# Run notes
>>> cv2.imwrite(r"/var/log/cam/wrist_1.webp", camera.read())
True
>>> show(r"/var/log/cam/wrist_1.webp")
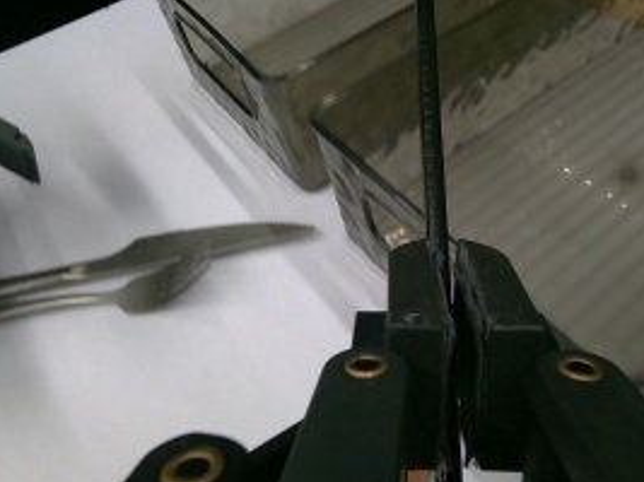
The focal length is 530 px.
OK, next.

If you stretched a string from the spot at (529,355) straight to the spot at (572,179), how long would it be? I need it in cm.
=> about 21.7 cm
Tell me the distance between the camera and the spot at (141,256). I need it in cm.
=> about 28.3 cm
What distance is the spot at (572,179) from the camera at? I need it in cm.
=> about 25.5 cm
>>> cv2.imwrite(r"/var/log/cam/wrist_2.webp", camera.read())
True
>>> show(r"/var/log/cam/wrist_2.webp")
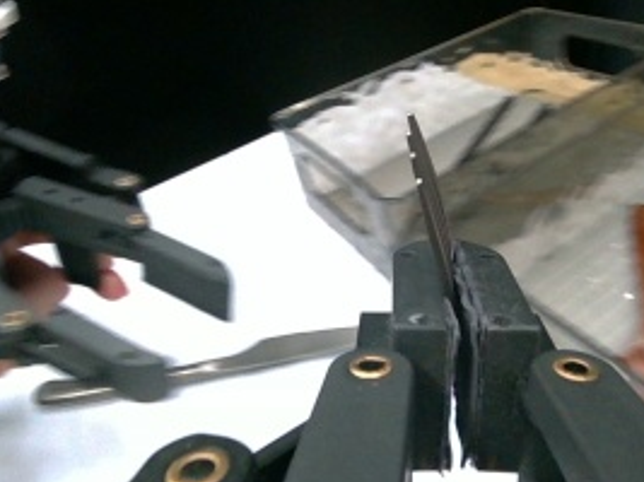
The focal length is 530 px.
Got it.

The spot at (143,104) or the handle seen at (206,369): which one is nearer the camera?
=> the handle seen at (206,369)
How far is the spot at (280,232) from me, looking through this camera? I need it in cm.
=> about 40.8 cm
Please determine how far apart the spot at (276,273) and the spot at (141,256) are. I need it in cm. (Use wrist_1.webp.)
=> about 7.3 cm
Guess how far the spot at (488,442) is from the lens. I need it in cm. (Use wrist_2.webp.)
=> about 7.5 cm
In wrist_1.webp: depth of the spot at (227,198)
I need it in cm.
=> about 30.1 cm
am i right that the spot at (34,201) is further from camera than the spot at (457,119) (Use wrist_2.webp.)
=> no
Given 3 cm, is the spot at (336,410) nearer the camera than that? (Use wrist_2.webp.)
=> no
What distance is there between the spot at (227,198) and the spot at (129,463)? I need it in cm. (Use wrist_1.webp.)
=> about 14.1 cm
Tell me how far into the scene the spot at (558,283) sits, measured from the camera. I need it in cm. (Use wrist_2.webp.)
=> about 29.1 cm
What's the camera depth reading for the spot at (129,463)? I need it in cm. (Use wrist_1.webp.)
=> about 22.4 cm
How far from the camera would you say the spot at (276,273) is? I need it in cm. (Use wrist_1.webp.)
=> about 26.3 cm
